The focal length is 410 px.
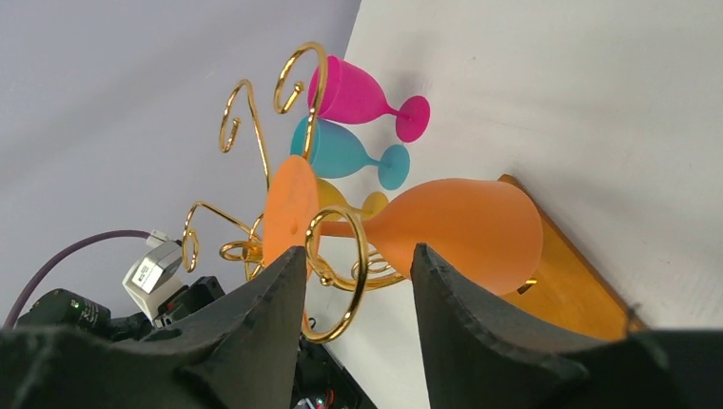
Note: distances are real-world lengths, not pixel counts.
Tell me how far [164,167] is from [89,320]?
0.417 meters

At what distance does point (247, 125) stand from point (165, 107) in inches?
5.96

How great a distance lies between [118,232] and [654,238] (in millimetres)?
812

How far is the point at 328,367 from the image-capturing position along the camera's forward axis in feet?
2.358

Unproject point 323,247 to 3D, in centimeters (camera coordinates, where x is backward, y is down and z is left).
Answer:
(-80.1, 8.4, 7.3)

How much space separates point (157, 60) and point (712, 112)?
0.760 metres

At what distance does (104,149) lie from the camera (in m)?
0.703

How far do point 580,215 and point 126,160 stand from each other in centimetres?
71.9

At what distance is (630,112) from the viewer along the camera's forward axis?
397 millimetres

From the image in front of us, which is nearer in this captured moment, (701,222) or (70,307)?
(701,222)

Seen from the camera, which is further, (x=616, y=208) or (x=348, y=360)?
(x=348, y=360)

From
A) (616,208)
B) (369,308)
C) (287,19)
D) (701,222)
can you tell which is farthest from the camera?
(287,19)

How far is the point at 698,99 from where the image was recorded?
355mm

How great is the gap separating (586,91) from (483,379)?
45.8 centimetres

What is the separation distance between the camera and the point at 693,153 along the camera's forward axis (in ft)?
1.152

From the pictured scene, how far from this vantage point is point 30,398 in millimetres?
30

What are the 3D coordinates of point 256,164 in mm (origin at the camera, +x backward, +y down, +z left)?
(-853, -84, 218)

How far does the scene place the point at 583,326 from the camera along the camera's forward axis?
38.5cm

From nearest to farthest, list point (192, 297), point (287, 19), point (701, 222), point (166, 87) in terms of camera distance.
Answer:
point (701, 222) < point (192, 297) < point (166, 87) < point (287, 19)

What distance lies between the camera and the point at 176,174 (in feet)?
2.554

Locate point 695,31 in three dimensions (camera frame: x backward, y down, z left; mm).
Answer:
(-364, -155, -301)

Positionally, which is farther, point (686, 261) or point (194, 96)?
point (194, 96)

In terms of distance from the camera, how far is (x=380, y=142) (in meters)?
0.707
